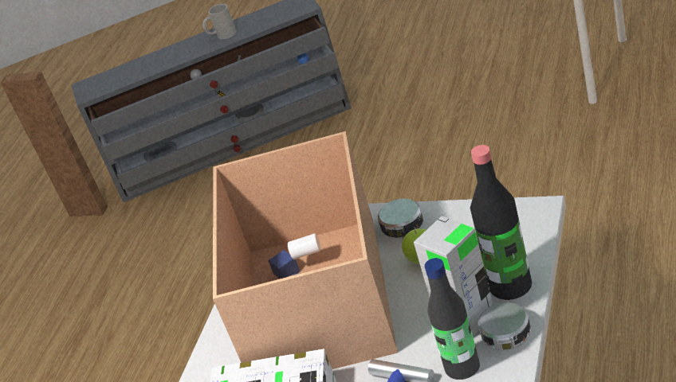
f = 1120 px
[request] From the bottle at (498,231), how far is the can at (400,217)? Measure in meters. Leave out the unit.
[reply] 0.3
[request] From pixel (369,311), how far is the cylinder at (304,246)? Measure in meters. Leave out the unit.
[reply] 0.3
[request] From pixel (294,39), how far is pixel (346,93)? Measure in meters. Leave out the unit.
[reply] 0.4
